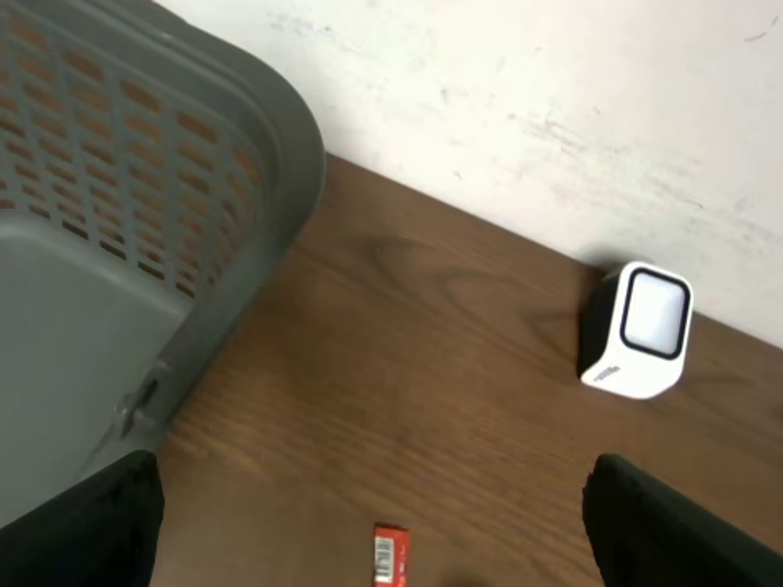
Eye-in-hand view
[request] How far left or right should I steer the arm to line up with the grey perforated plastic basket at 84,157?
a. left by 21 cm
b. right by 21 cm
[reply] a
[request] What's the approach-axis offset to the grey perforated plastic basket at 84,157 from the fingertips?
a. 6 cm
b. 31 cm
c. 11 cm
d. 18 cm
[reply] b
